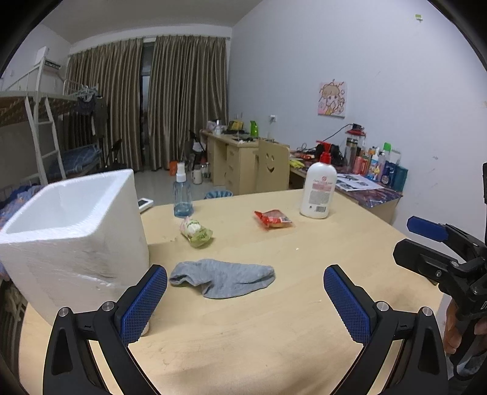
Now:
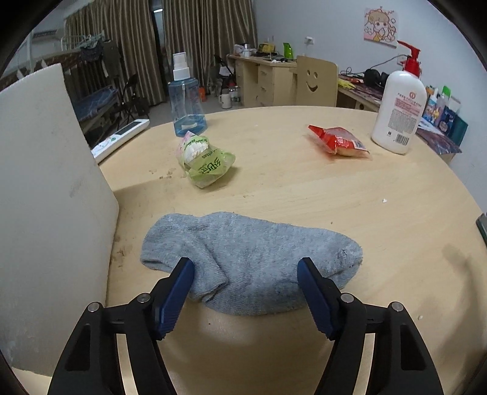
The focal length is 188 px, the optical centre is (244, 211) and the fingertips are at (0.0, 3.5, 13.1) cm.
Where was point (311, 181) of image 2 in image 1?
[253, 243]
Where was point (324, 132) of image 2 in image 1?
[262, 215]
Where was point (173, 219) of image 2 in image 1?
[184, 262]
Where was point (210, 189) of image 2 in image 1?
[200, 248]
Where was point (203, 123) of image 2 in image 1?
[191, 209]
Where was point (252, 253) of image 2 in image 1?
[222, 274]
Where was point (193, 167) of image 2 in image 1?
[193, 237]
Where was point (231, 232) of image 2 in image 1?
[212, 266]
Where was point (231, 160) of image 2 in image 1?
[211, 233]
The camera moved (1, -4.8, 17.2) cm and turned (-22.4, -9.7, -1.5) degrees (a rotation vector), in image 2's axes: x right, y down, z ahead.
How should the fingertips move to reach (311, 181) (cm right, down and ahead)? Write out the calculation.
Match in image 1: (253, 243)
Lens distortion: too large to triangulate
Estimated depth ≈ 18.4 cm
Right of the camera ≈ 6.9 cm
Down from the camera ≈ -3.1 cm
From the fingertips = (right, down, depth) - fingertips = (6.9, -3.1, 18.4) - (0.0, 3.5, 13.1) = (6.9, -6.6, 5.3) cm
Between the fingers? no
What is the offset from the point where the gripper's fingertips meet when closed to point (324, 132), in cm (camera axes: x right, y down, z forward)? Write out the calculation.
Match in image 1: (262, 215)
Lens distortion: too large to triangulate
Estimated depth ≈ 20.5 cm
Right of the camera ≈ 9.9 cm
Down from the camera ≈ -9.9 cm
From the fingertips = (right, down, depth) - fingertips = (9.9, -9.9, 20.5) - (0.0, 3.5, 13.1) = (9.9, -13.4, 7.4) cm
Between the fingers? no
